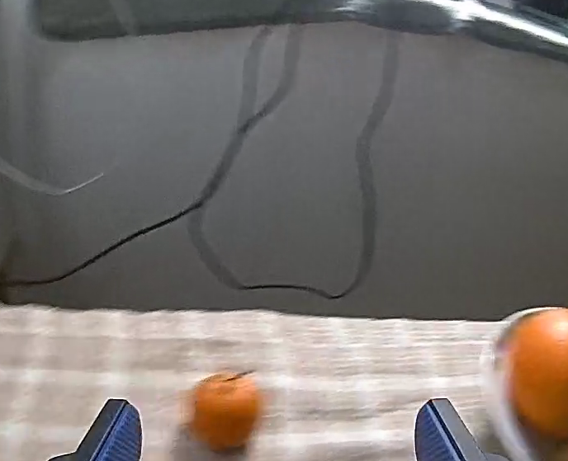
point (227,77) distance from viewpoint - 0.494 m
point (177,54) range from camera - 0.473 m
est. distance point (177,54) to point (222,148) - 0.114 m
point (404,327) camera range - 0.341 m
